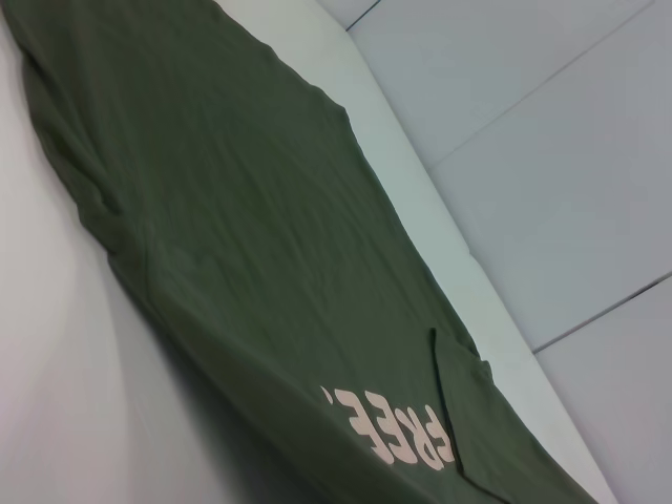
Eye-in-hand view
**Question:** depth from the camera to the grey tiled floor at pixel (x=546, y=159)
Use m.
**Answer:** 1.067

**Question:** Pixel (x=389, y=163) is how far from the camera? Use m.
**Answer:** 0.967

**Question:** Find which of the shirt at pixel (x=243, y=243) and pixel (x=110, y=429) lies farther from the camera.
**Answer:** shirt at pixel (x=243, y=243)

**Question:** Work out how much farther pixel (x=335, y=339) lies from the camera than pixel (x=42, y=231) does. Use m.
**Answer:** 0.163

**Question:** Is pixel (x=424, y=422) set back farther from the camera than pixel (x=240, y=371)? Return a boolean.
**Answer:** True

